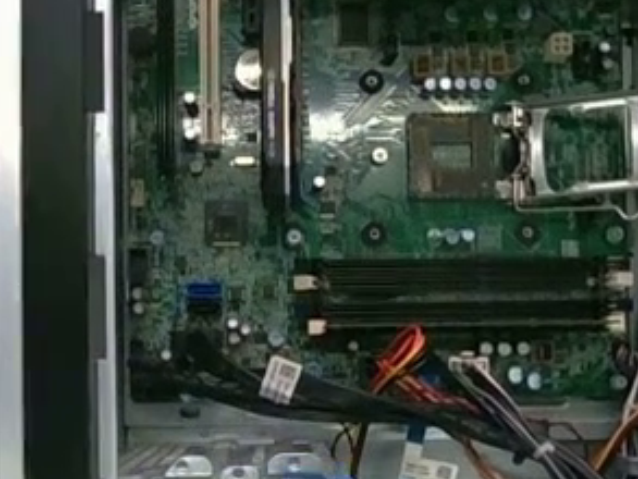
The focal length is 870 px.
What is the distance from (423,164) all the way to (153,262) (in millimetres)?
139

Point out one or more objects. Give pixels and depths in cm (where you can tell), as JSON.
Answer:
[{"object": "loose cables", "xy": [554, 469]}, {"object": "motherboard", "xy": [401, 140], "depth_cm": 43.1}]

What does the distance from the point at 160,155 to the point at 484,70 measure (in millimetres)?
163

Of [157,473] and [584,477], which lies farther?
[584,477]

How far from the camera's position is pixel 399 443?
16.58 inches

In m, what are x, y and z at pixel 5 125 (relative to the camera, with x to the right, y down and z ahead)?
(-0.159, -0.058, 0.442)

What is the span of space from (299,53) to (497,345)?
0.171 meters

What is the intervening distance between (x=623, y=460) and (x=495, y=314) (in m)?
0.088

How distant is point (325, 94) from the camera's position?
0.433m

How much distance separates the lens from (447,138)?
43.1cm

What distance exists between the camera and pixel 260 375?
345 millimetres

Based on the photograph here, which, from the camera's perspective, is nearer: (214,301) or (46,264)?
(46,264)

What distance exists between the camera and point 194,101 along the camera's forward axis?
0.419 metres

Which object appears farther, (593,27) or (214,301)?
(593,27)

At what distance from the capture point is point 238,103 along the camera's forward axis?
0.425 metres

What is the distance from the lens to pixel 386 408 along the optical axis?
0.342m

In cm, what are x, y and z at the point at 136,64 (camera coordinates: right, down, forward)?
(-8.9, -8.4, 43.0)

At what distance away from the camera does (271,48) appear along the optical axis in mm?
363
